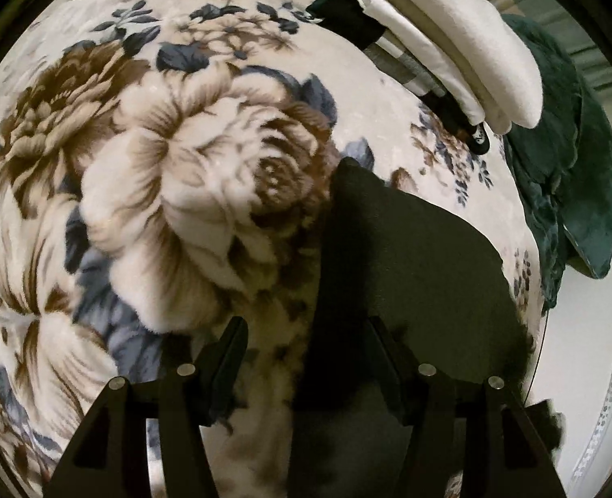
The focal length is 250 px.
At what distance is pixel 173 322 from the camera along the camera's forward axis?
0.117 metres

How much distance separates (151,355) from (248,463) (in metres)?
0.097

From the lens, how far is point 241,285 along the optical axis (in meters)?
0.138

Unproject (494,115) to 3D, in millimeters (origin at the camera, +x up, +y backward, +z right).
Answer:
(164, -206, 229)

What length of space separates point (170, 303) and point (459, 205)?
290 millimetres

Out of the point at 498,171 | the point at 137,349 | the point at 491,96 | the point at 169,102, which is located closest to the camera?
the point at 137,349

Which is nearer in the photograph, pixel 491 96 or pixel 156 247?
pixel 156 247

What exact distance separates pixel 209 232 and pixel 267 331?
6.7cm

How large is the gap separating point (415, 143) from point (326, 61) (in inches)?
4.87

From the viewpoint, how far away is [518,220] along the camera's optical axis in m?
0.341

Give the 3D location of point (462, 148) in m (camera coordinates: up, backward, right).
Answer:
(0.138, -0.273, 0.213)

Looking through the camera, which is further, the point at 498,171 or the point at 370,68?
the point at 498,171

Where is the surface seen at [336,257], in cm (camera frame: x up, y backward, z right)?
(-0.5, -15.5, 1.9)

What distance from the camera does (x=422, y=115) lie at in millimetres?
245

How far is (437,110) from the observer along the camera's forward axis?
0.253m

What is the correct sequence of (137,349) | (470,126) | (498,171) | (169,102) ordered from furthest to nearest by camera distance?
1. (498,171)
2. (470,126)
3. (169,102)
4. (137,349)

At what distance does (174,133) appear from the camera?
129mm

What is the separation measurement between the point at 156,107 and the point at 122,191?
6.1cm

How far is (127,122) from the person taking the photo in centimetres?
11.5

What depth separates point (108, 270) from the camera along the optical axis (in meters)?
0.105

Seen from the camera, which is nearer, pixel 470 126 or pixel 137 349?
pixel 137 349

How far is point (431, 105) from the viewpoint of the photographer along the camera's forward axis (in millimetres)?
250

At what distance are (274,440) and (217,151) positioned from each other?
190 millimetres
